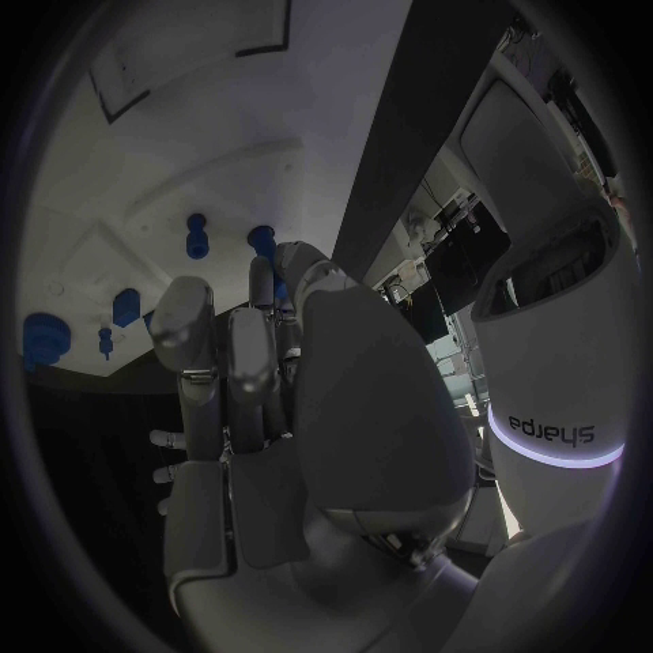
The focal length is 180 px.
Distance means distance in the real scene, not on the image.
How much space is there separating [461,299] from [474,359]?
2.333 metres

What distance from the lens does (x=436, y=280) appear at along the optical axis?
1067mm

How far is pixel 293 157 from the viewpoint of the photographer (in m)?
0.089

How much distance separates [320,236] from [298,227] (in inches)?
1.46

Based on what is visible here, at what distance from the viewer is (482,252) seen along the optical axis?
71.0 centimetres

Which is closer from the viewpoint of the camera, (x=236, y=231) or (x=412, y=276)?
(x=236, y=231)

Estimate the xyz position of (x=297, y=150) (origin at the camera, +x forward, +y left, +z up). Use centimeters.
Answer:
(8.7, 1.4, 8.1)

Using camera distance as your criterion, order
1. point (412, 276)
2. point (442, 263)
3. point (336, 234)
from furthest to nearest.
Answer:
point (412, 276), point (442, 263), point (336, 234)

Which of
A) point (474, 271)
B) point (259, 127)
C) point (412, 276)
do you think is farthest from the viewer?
point (412, 276)

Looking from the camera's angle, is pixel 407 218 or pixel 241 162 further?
pixel 407 218

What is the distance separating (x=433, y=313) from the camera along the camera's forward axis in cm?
116.6

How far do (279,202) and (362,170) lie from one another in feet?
0.233

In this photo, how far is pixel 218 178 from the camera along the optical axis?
7.6 cm

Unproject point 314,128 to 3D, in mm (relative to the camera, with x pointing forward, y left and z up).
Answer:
(82, 4, 91)

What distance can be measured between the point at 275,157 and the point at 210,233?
0.058m

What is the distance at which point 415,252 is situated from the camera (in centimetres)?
116.8

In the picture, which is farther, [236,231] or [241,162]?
[236,231]

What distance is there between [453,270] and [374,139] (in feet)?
3.652

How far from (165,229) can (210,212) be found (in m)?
0.029

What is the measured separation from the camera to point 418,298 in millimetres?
1253

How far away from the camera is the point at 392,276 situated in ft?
4.144

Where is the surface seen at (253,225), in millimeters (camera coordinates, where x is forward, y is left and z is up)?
(118, 49, 57)

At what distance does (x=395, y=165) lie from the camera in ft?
0.433
